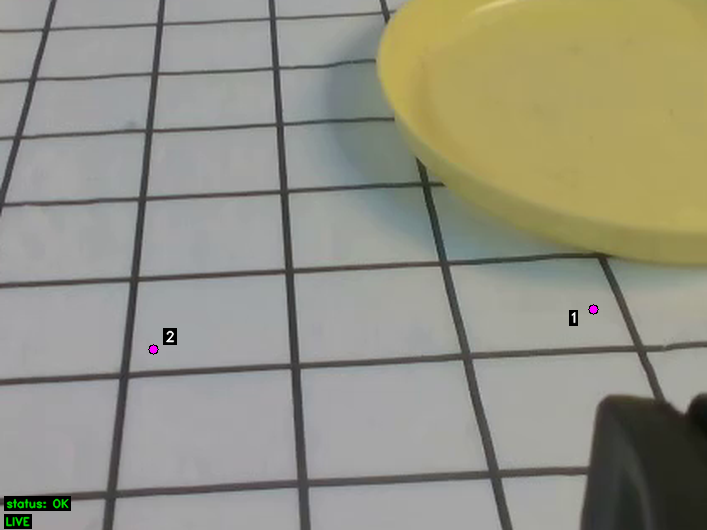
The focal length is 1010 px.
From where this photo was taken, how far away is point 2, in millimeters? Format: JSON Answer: {"answer_mm": 288}
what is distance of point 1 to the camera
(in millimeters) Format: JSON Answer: {"answer_mm": 300}
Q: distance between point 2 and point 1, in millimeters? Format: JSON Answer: {"answer_mm": 127}
